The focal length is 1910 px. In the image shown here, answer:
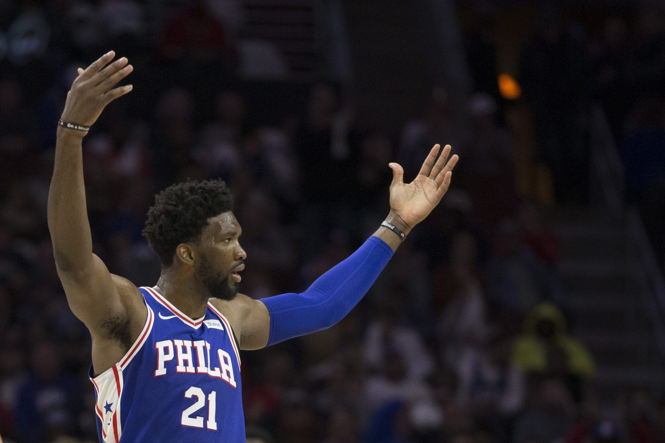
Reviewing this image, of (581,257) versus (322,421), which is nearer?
(322,421)

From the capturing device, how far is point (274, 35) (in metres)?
26.5

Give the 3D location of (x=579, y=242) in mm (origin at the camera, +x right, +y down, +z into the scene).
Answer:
(3211, 278, 24781)

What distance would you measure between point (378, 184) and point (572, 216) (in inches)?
223

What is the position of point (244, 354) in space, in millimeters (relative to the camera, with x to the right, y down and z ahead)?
(-810, 1223, 17531)

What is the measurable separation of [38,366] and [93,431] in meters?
1.01

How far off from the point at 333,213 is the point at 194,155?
1.61 meters

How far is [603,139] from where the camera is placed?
25.1 metres

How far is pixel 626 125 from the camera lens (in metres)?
25.2

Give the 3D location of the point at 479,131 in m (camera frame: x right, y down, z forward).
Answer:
(1.73, -1.06, 22.45)

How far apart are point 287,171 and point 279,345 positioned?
322 cm

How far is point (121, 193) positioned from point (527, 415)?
4754 mm

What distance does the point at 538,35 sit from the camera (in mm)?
24266

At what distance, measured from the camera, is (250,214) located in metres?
18.9

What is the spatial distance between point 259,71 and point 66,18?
10.00 feet

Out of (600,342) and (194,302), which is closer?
(194,302)

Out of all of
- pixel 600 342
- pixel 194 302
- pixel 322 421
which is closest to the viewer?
pixel 194 302

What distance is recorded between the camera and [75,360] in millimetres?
16781

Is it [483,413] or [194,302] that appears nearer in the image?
[194,302]

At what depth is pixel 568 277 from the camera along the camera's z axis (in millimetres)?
23875

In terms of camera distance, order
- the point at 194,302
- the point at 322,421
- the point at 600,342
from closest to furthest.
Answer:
the point at 194,302 → the point at 322,421 → the point at 600,342

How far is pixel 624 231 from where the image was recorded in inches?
963

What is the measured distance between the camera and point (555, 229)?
24.8 meters
